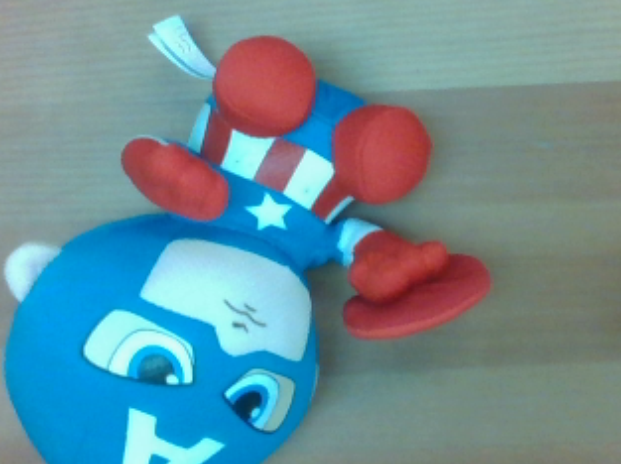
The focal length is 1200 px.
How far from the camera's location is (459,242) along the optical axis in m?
0.428

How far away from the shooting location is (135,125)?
434mm

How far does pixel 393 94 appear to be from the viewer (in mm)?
428

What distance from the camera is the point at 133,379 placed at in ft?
1.208

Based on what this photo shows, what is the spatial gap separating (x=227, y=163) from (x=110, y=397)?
0.084 meters

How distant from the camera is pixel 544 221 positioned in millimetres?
427

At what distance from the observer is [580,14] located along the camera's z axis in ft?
1.389

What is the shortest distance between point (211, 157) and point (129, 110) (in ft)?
0.169

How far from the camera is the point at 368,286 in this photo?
38.9 cm

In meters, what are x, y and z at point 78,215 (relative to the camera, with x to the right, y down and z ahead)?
(-0.083, -0.006, 0.436)

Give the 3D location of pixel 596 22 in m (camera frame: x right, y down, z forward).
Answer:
(0.102, -0.075, 0.423)

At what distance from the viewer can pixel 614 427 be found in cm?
42.5

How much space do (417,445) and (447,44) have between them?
14.3 cm

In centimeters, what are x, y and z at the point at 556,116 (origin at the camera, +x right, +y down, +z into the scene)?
(8.8, -4.1, 42.5)

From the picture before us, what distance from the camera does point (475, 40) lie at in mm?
426

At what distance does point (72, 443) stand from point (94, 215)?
0.094m

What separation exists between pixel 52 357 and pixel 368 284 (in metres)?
0.100
